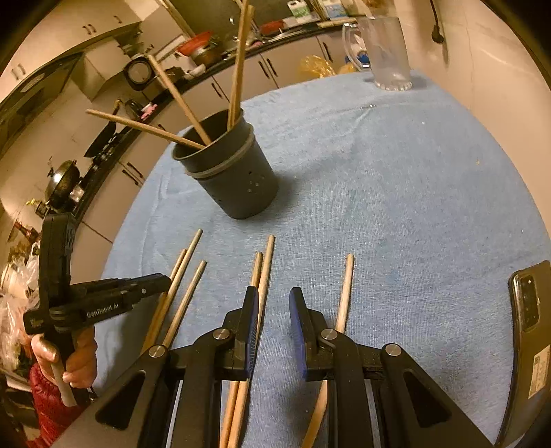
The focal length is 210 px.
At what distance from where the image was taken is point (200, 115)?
1.375 m

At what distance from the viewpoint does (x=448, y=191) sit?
0.150 metres

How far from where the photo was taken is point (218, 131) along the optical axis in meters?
0.204

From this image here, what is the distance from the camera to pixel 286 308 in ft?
0.543

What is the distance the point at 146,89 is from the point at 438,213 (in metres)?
1.857

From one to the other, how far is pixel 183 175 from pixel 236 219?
20.6cm

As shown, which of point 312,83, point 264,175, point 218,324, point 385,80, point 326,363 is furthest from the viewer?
point 312,83

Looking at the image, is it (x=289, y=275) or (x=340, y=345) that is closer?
(x=340, y=345)

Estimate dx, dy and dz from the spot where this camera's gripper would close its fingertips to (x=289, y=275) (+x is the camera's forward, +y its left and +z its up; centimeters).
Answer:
(5.1, -1.5, 0.5)

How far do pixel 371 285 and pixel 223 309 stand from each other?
0.132m

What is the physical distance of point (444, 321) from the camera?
106 mm

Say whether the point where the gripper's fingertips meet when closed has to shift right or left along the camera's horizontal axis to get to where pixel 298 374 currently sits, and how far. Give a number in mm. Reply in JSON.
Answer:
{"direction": "right", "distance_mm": 19}

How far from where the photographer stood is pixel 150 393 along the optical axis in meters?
0.042

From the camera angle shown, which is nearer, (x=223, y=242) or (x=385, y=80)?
(x=223, y=242)

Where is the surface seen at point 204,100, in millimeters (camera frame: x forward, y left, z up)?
(1252, 490, 1005)

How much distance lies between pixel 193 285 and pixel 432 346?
0.750 ft

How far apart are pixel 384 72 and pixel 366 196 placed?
0.943 feet

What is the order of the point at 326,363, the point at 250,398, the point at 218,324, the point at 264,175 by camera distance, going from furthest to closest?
the point at 264,175 > the point at 218,324 > the point at 250,398 > the point at 326,363

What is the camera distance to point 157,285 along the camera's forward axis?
201 mm

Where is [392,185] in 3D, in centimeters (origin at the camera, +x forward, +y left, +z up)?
(18.1, -11.9, 5.2)

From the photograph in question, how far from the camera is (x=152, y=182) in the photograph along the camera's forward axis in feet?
1.418

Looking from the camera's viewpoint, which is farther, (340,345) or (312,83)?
(312,83)

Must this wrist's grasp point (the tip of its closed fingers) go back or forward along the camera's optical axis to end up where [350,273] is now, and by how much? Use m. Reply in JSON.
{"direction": "forward", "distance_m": 0.027}

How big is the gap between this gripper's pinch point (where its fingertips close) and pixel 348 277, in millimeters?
64

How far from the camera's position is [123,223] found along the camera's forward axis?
39.3 cm

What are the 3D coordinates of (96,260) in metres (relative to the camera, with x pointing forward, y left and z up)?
(0.739, 0.821, -0.105)

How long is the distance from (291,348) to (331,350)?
0.084 metres
